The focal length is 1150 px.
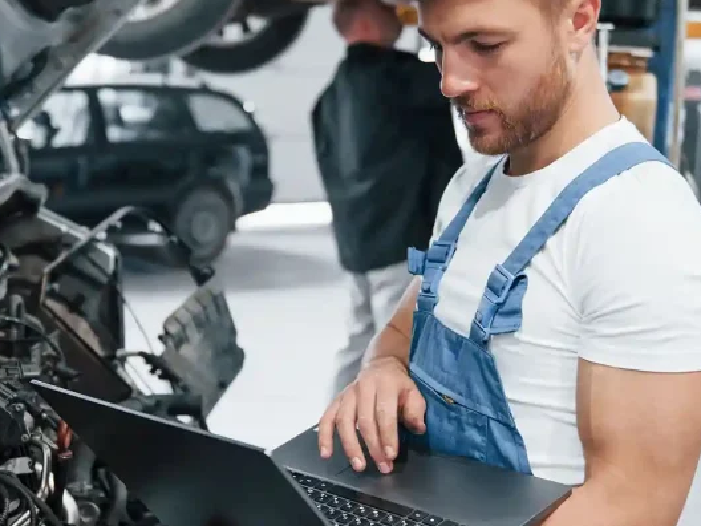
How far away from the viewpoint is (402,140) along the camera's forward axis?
3970mm

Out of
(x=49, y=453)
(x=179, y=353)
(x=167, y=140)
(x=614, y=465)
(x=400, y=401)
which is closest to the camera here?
(x=614, y=465)

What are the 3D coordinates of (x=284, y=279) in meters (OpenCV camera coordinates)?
(-0.43, 0.11, 7.41)

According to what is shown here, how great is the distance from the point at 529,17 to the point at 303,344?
4566 millimetres

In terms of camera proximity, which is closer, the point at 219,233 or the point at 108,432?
the point at 108,432

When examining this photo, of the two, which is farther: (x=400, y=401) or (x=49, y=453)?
(x=49, y=453)

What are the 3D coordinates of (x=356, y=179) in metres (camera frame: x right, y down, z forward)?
(0.02, -0.29, 4.02)

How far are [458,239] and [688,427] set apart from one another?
39 centimetres

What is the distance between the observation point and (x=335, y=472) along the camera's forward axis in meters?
1.47

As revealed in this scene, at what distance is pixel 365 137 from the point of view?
3988 mm

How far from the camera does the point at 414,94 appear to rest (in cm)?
395

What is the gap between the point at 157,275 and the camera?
23.1ft

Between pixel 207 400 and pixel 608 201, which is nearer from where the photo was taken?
pixel 608 201

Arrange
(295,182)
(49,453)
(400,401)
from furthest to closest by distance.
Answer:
(295,182) → (49,453) → (400,401)

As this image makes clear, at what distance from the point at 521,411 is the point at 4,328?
1.37 metres

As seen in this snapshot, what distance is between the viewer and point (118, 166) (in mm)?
6937

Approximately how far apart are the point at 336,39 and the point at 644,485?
31.9ft

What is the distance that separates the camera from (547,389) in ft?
4.34

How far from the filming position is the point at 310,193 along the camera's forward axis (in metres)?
10.6

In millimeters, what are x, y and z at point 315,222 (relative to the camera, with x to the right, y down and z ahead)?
(-308, -350, 9988)

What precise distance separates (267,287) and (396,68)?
333 centimetres

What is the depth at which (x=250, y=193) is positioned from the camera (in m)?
7.64

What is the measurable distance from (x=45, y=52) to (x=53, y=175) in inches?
161
